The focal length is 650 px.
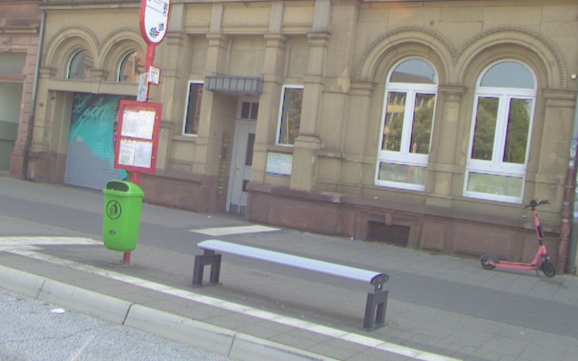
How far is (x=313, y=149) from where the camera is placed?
1340 cm

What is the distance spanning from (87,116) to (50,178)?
201 centimetres

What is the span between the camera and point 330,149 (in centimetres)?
1348

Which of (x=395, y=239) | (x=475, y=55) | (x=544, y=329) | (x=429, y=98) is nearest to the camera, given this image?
(x=544, y=329)

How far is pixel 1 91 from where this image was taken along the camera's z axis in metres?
19.2

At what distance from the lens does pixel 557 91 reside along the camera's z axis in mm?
11910

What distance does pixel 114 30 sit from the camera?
16468mm

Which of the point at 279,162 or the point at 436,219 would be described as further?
the point at 279,162

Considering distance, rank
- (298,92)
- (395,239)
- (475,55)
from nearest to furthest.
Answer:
(475,55), (395,239), (298,92)

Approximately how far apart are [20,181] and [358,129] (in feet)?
31.7

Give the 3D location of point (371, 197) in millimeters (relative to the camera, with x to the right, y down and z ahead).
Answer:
(1643, 327, 13481)

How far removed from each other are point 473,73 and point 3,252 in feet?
30.9

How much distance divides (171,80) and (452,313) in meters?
9.69

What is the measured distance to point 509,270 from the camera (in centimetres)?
1144

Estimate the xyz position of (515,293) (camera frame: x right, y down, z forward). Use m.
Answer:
(3.01, 1.45, 9.09)

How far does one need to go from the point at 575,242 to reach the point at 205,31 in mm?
8700

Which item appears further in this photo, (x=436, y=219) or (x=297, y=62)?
(x=297, y=62)

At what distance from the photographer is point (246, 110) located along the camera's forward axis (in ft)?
61.3

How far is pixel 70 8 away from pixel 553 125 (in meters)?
12.1

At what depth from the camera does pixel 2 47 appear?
18.4m

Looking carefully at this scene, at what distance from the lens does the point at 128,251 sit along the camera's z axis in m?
6.85

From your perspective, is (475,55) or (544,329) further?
(475,55)

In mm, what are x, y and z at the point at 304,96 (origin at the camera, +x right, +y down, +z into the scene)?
(305, -1683, 13576)
